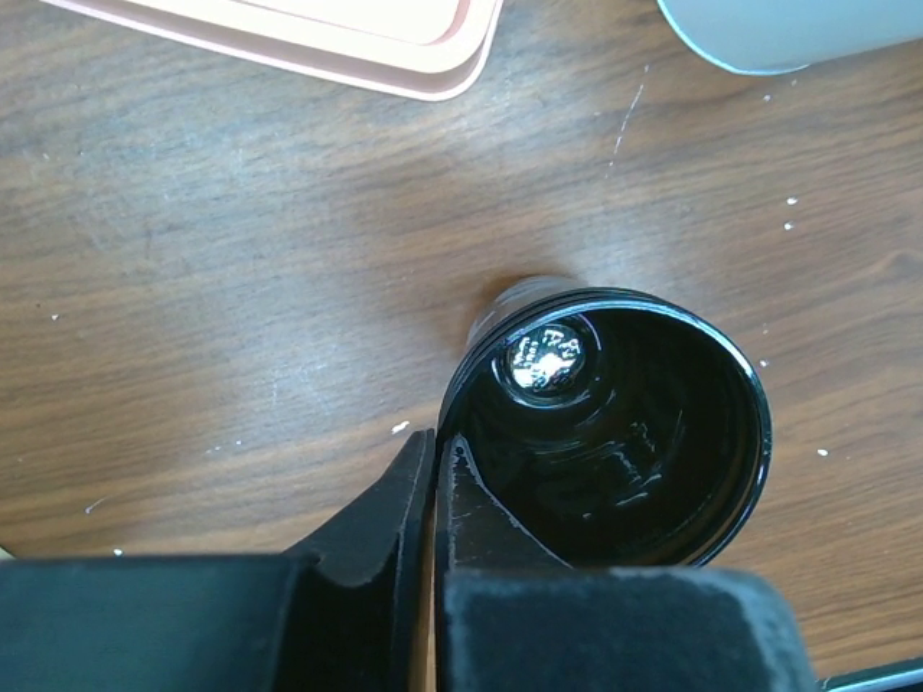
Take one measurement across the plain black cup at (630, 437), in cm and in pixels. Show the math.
Real size ≈ 9.2 cm
Opposite edges: (457, 369), (760, 489)
Size in the image = √((760 − 457)² + (489 − 369)²) = 326 px
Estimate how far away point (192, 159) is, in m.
0.21
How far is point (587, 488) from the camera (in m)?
0.19
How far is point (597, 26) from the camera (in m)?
0.21
